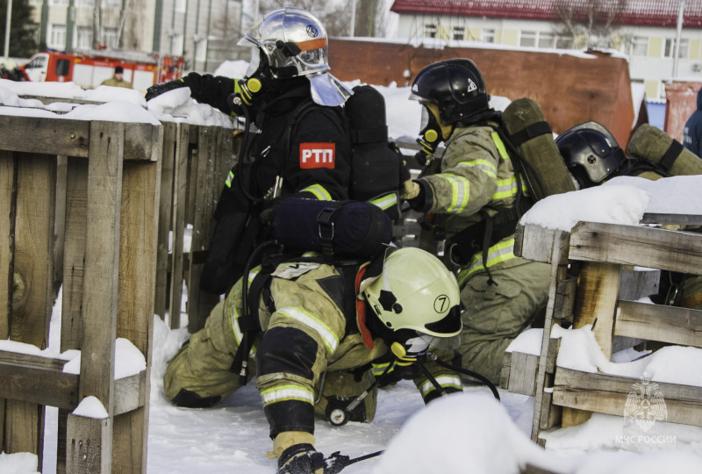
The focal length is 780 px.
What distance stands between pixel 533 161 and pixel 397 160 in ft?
3.11

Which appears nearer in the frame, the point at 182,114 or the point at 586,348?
the point at 586,348

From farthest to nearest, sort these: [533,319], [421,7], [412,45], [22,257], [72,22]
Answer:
1. [72,22]
2. [421,7]
3. [412,45]
4. [533,319]
5. [22,257]

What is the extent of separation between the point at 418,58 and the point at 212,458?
12.4 metres

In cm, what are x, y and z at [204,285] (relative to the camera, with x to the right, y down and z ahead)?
(-90, 30, 480)

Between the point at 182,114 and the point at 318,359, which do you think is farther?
the point at 182,114

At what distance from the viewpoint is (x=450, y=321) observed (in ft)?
11.7

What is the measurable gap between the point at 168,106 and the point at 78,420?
273 centimetres

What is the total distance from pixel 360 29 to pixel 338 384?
23.9 metres

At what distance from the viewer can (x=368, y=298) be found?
3.62 metres

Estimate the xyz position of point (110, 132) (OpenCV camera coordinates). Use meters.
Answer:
(-0.73, -0.32, 2.38)

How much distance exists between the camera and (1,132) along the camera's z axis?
249 cm

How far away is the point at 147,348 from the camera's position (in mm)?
2598

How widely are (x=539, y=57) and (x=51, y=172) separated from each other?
44.0 ft

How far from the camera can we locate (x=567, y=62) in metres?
14.6

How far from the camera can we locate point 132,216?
255cm

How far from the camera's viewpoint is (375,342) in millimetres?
3832

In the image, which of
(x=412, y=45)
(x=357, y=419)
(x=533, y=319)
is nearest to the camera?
(x=357, y=419)

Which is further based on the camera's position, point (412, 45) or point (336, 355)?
point (412, 45)

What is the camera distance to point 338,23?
38875 mm

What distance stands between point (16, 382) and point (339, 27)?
1459 inches

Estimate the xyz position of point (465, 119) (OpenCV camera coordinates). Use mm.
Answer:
(732, -749, 5016)

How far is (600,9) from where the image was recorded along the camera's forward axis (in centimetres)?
3438
